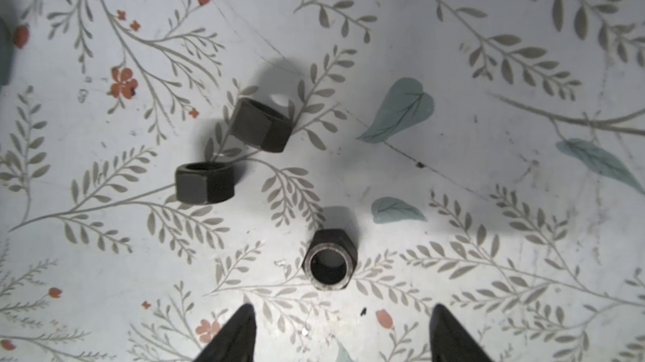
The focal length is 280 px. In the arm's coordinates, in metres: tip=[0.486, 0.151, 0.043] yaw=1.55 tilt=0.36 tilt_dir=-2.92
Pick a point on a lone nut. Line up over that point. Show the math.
Lone nut: at (331, 260)
Going straight down, the gripper lands at: (344, 286)
Gap right in the picture ≈ -0.007 m
Gap up in the picture ≈ 0.005 m
Picture right, in the arm's axes = (cos(yaw), sin(yaw)) = (cos(1.55), sin(1.55)) = (0.021, 1.000)
Picture up, in the arm's axes = (-sin(yaw), cos(yaw)) = (-1.000, 0.021)
Move = gap right × picture right + gap up × picture up = -0.007 × (0.021, 1.000) + 0.005 × (-1.000, 0.021) = (-0.005, -0.007) m
Goal = tip + move = (0.486, 0.151) + (-0.005, -0.007) = (0.481, 0.144) m
Distance to move = √((-0.005)² + (-0.007)²) = 0.009 m
Lined up before moving (within 0.02 m)? 0.009 < 0.02, so yes
